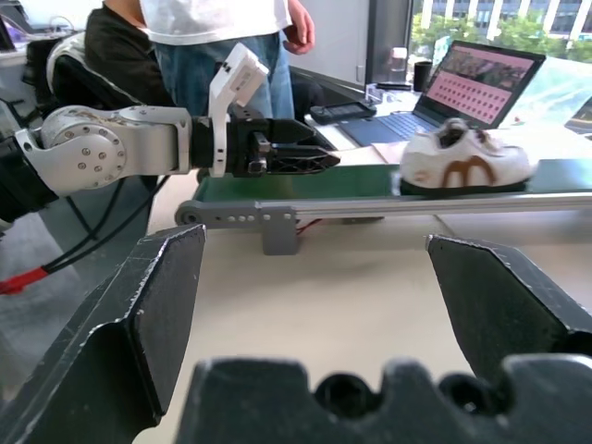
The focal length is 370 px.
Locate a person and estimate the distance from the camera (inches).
column 214, row 37, 31 inches
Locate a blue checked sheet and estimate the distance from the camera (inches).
not in view
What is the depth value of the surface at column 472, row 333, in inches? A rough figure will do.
3 inches
